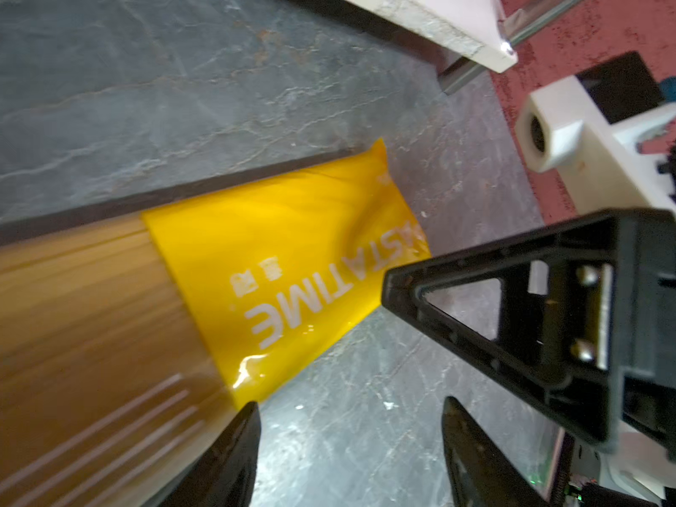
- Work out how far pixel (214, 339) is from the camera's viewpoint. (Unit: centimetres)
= 10.5
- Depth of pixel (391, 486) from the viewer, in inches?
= 6.5
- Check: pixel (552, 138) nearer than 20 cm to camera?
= yes
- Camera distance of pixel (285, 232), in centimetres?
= 13.1
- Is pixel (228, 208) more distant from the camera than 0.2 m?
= no
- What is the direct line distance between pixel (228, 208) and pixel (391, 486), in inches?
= 6.7
